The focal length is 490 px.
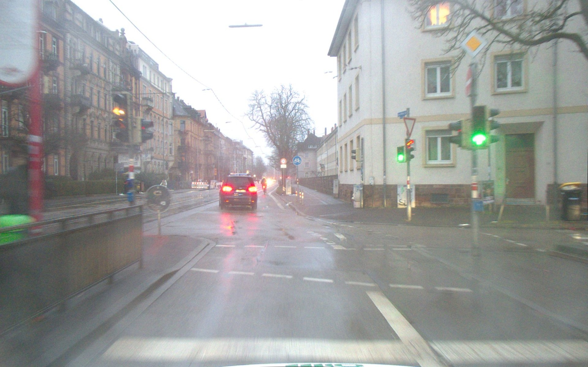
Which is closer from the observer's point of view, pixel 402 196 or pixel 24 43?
pixel 24 43

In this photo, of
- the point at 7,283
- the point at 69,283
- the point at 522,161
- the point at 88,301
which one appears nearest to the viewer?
the point at 7,283

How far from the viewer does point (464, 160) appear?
2242cm

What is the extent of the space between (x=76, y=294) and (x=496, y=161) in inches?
787

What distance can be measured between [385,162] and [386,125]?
5.63ft

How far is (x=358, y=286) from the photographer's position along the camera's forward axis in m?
7.39

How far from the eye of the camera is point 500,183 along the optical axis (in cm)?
2192

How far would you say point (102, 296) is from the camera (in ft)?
19.6

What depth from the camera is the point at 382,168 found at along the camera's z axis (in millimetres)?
23698

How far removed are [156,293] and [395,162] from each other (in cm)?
1818

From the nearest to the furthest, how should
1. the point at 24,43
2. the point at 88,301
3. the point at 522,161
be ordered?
1. the point at 24,43
2. the point at 88,301
3. the point at 522,161

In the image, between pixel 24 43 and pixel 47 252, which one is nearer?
pixel 24 43

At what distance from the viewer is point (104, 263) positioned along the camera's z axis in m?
6.22

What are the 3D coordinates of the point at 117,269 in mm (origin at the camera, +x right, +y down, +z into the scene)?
(-2469, 1154, 6734)

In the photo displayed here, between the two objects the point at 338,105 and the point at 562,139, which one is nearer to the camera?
the point at 562,139

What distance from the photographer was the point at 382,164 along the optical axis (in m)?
23.7

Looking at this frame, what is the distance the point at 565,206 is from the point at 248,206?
562 inches

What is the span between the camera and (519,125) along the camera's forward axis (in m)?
21.6

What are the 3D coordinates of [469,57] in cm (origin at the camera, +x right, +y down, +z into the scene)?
(358, -247, 1038)

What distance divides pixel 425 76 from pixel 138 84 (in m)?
60.7

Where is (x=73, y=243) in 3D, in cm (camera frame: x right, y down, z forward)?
(-246, 66, 541)

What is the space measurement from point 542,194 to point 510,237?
31.6 feet

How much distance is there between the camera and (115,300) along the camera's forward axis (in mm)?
6007
